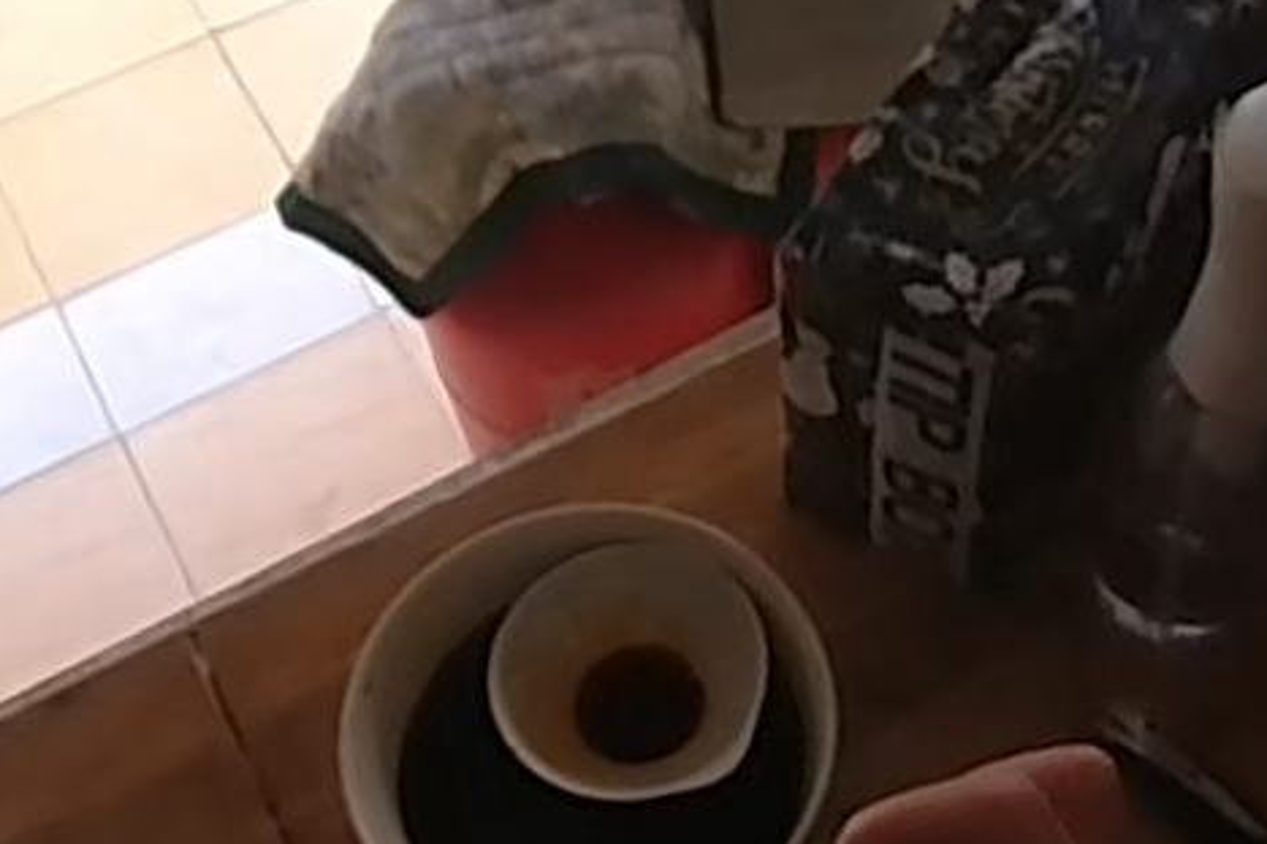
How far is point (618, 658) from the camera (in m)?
0.65
